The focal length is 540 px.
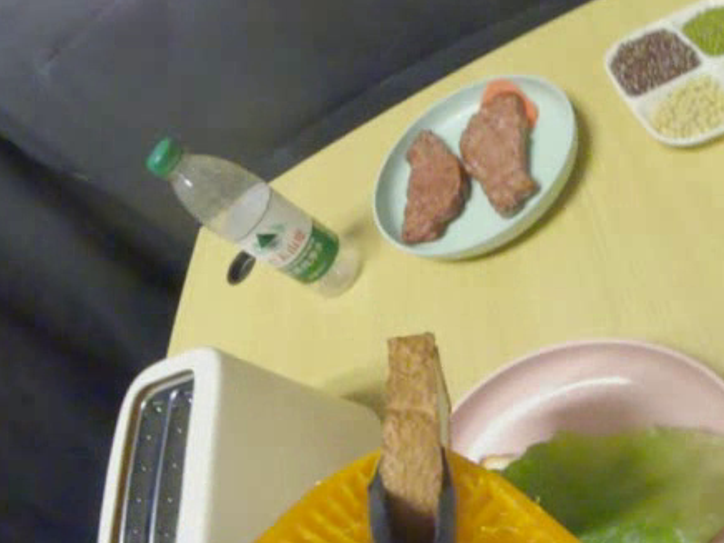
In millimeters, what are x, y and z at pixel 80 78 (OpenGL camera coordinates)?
(-453, 335, -728)

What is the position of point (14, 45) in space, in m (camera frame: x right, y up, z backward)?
(-0.567, 0.392, -0.663)

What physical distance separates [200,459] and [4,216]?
0.73 m

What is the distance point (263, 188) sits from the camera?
0.46 metres

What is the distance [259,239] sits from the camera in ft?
1.55

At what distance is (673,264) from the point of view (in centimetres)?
32.3

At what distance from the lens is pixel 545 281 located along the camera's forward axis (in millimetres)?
388

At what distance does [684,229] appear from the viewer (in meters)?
0.33

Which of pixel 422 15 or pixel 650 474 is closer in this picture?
pixel 650 474

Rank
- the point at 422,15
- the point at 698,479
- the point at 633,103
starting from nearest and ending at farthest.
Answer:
the point at 698,479, the point at 633,103, the point at 422,15

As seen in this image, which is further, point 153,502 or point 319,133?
point 319,133

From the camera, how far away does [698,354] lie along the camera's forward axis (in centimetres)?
28.1

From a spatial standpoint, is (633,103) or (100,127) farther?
(100,127)

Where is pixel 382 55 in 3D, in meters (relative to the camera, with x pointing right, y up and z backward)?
(0.024, 0.347, -0.710)

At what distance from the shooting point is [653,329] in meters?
0.31

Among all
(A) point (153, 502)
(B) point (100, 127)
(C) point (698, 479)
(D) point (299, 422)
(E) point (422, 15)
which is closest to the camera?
(C) point (698, 479)

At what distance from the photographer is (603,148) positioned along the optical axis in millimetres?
415

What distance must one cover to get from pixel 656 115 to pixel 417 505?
39.2cm

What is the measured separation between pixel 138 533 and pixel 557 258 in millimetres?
361

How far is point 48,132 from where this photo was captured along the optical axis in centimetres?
80.0

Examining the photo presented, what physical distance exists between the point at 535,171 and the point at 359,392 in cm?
26.3

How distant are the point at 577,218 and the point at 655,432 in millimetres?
207

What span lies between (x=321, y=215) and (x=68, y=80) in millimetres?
505
